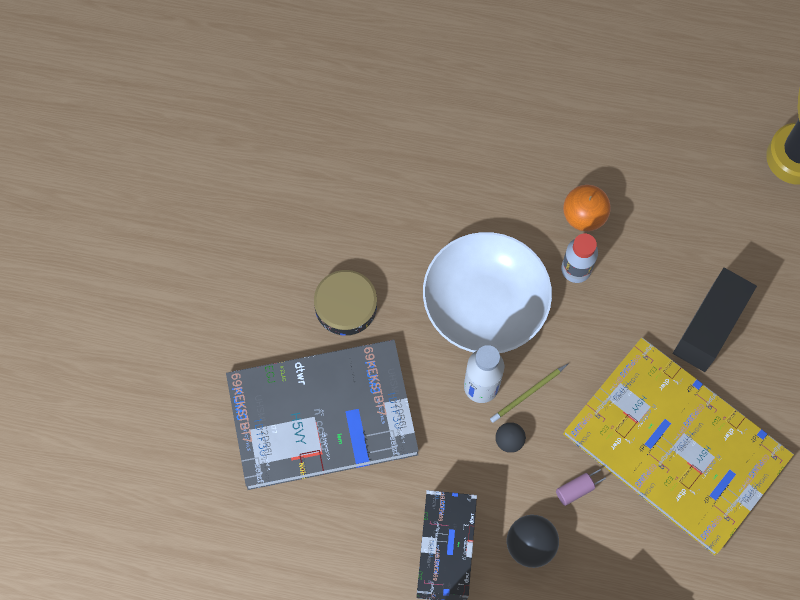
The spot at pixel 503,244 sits 1.96 m from the camera.
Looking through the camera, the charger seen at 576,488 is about 1.85 m away.
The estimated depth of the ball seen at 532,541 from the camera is 1.79 m.
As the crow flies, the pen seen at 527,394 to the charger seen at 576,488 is 0.14 m.
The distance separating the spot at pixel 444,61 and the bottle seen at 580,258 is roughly 0.38 m.
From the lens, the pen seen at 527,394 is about 1.91 m away.
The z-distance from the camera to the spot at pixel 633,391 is 1.91 m.
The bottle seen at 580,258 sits 1.90 m from the camera.
